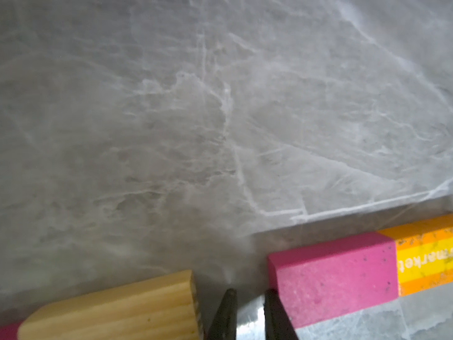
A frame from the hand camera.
Fingertips to the orange block at <440, 255>, what's the distance?
=> Estimated at 9.8cm.
How long is a straight line from the fingertips to the magenta block at <334, 284>?
=> 3.9cm away.
How far do I need to slide sideways to line up with the plain wood block at <111, 323>?
=> That's 5.2cm left.
